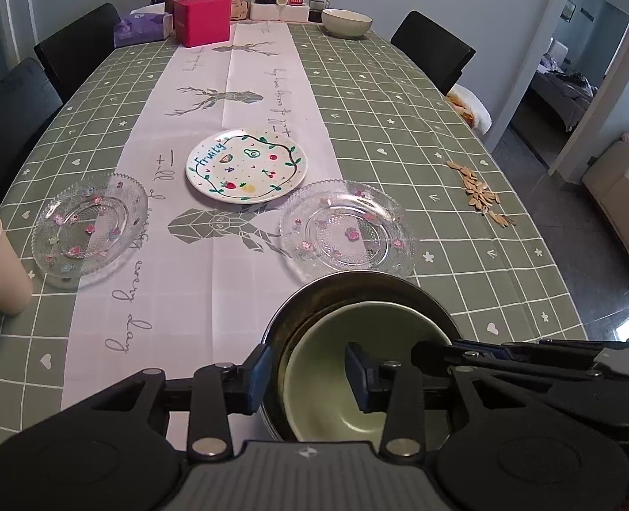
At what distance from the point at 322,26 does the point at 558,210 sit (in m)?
1.92

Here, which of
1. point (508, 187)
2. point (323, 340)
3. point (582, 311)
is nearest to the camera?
point (323, 340)

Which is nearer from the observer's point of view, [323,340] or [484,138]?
[323,340]

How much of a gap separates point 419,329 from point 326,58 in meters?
0.71

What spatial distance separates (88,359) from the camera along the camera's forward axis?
0.756 feet

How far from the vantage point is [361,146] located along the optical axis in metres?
0.47

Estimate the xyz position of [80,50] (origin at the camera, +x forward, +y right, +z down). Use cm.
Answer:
(53.8, -56.9, -51.8)

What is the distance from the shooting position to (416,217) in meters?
0.39

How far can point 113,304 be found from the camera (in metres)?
0.27

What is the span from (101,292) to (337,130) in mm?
394

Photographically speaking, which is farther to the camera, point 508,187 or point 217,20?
point 217,20

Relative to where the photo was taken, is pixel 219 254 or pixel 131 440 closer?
pixel 131 440

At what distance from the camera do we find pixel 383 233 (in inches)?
14.36

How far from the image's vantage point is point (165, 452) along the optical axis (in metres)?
0.05

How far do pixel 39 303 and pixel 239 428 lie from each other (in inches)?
9.50

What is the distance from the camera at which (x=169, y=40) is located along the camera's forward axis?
0.69m

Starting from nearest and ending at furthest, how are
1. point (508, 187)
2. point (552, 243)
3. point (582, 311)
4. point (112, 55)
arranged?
point (508, 187) < point (112, 55) < point (582, 311) < point (552, 243)

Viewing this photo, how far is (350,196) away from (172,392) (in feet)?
1.10

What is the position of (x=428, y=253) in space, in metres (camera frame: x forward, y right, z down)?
(0.361, 0.130, -0.004)

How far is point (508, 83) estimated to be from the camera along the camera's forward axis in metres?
1.24

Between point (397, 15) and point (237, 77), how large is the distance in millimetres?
835

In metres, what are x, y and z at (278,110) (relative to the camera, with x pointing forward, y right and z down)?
(0.494, -0.056, -0.233)

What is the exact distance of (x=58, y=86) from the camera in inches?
19.25
